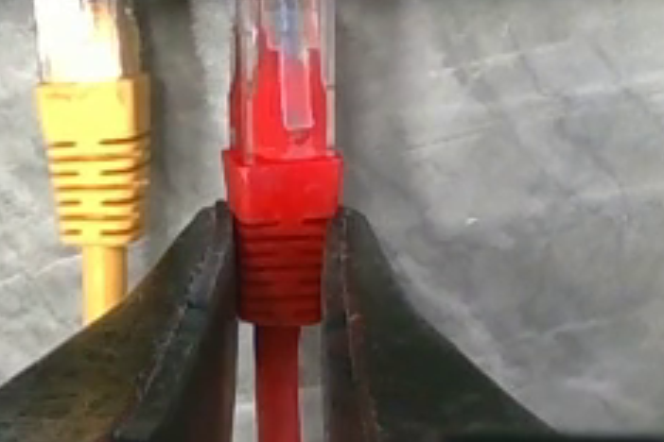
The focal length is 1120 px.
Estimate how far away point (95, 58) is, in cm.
14.2
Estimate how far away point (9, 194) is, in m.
0.164
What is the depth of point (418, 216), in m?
0.158
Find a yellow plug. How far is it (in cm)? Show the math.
Location: (92, 83)
Opposite edges: (45, 157), (147, 153)
Size in the image = √((147 − 45)² + (157 − 153)²) = 102 px
True size ≈ 1.3 cm
Depth = focal length × true size / size in the image = 1120 × 1.3 / 102 = 14.3 cm
